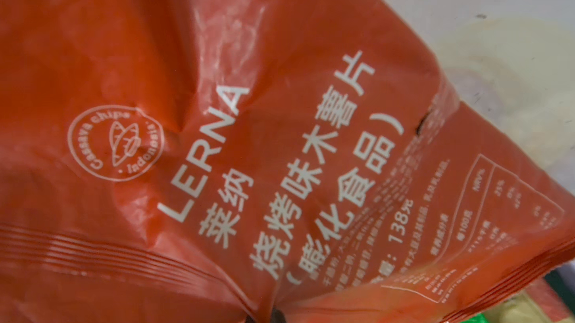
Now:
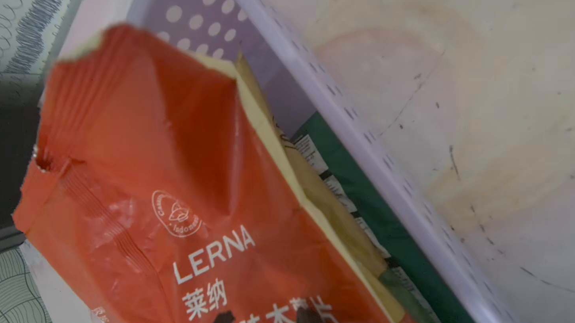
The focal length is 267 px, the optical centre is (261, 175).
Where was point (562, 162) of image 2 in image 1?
[555, 145]
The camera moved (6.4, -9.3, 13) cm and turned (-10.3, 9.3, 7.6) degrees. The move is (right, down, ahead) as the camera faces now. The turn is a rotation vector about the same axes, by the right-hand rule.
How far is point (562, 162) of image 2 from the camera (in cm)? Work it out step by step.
In image 1: (555, 145)
Lens distortion: small
Corrected for the turn = (555, 145) rotated by (10.3, -9.3, -7.6) degrees = (475, 70)
Parallax in y = 70 - 162 = -92 px
Pixels from centre = 70 - 175 = -105 px
Depth = (focal length * move down - pixels from centre * move ahead) / parallax = (267 * (-9.3) - (-105) * 13) / (-92) = (-2483.1 - (-1365)) / (-92) = -1118.1 / (-92) = 12.2 cm
